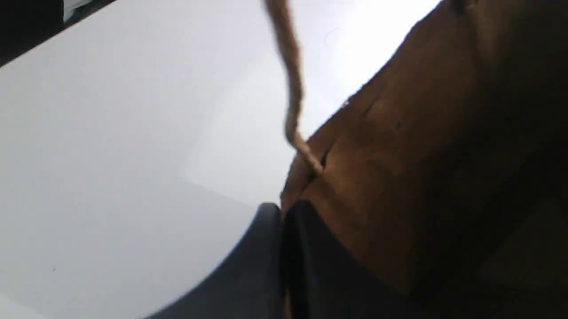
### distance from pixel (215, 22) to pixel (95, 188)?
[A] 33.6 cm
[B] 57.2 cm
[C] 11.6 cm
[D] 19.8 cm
D

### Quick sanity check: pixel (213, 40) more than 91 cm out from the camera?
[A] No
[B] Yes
A

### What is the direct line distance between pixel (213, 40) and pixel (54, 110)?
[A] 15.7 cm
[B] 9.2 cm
A

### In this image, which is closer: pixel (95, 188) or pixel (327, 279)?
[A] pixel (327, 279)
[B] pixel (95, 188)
A

